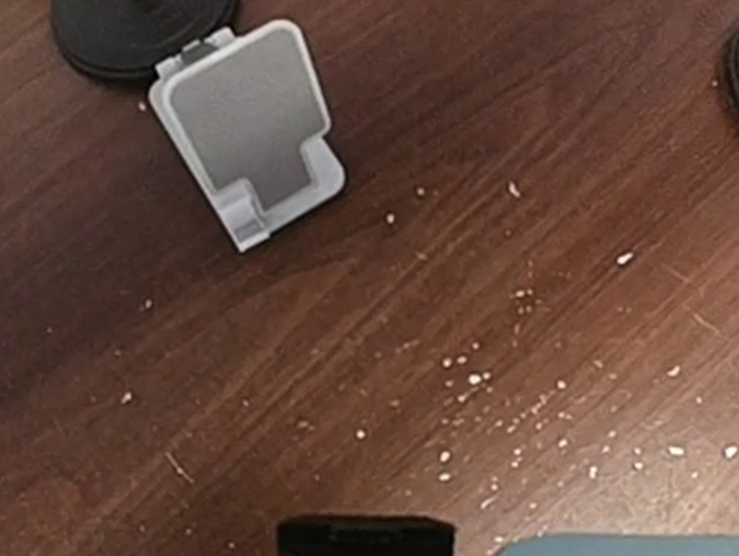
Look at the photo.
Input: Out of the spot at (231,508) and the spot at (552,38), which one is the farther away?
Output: spot at (552,38)
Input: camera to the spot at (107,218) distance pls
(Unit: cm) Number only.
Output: 37.6
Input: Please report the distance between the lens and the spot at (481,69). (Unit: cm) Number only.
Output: 40.4
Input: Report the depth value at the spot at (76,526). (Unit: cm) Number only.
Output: 33.4
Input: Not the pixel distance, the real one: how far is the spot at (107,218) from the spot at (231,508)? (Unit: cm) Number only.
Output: 16.3
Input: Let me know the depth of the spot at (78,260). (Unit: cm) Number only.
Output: 36.9
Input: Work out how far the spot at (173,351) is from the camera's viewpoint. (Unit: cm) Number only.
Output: 35.9
